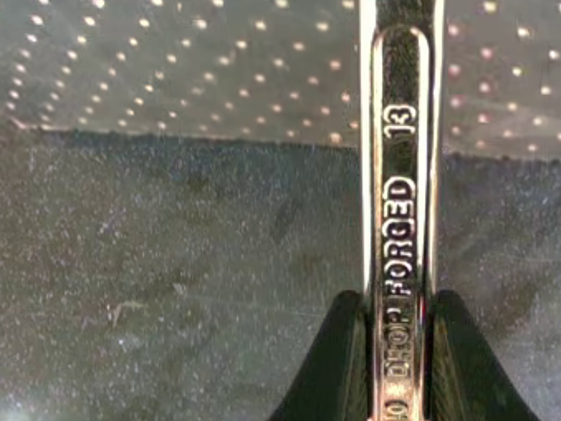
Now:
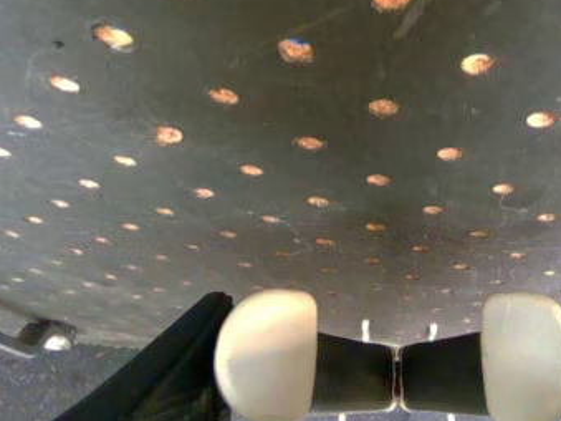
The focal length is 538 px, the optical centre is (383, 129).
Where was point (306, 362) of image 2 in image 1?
moved
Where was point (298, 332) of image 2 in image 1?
moved
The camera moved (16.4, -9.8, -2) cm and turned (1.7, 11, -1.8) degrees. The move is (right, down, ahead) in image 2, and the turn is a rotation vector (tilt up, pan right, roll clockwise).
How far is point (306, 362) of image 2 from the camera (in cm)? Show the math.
Match in image 1: it moved, so can't triangulate
Estimated depth ≈ 7.6 cm
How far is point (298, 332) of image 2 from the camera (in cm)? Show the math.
Match in image 1: it moved, so can't triangulate
Estimated depth ≈ 7.6 cm
